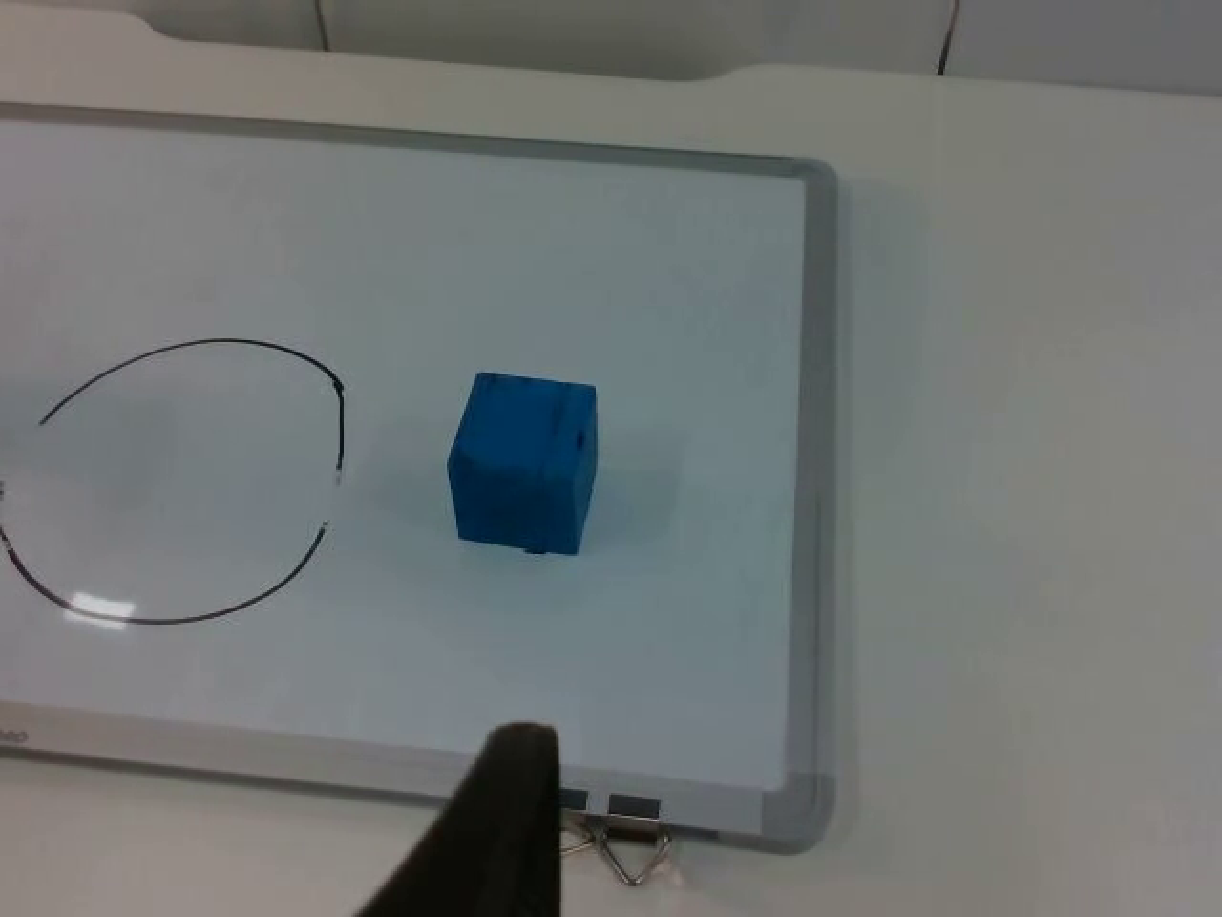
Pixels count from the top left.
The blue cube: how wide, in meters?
0.06 m
